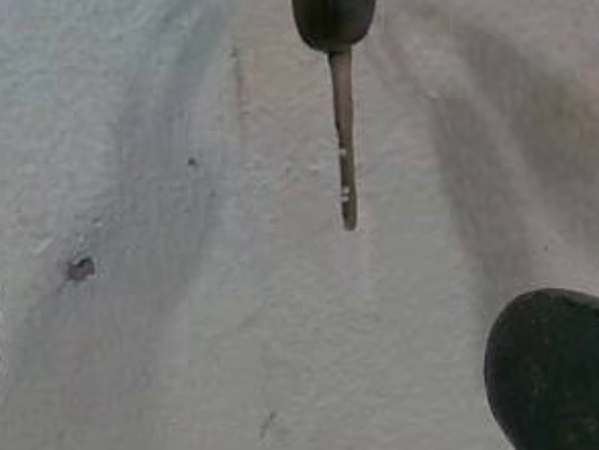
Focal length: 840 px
### Point to a black-headed key.
x=332, y=19

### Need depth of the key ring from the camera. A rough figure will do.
I can't tell, because I don't see any key ring.

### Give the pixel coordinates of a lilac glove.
I can't see the lilac glove here.

### I'd like the distance from the camera to the surface at x=97, y=403. A rough figure will do.
23 cm

### If you stretched a string from the surface at x=129, y=140 straight to the surface at x=219, y=234, how long would it be? A rough figure will do.
4 cm

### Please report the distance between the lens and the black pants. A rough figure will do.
No black pants in view, so I can't say.

